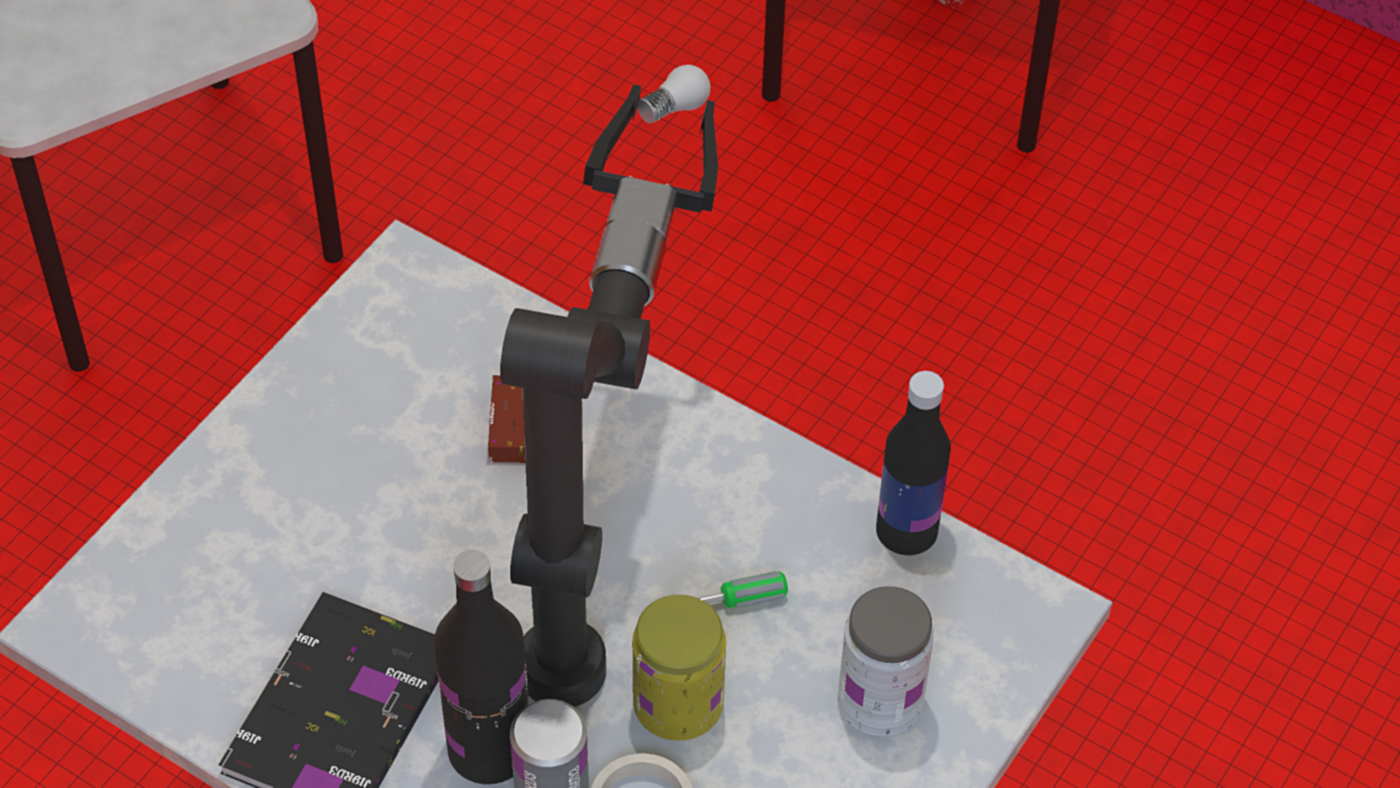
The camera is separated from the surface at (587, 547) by 8 ft.
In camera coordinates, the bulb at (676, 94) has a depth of 8 ft.
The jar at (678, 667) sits 8 ft from the camera.
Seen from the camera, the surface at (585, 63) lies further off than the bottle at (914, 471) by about 5 ft.
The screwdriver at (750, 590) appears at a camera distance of 8 ft.
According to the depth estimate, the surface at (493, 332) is 9 ft from the camera.
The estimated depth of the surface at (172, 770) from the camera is 11 ft.
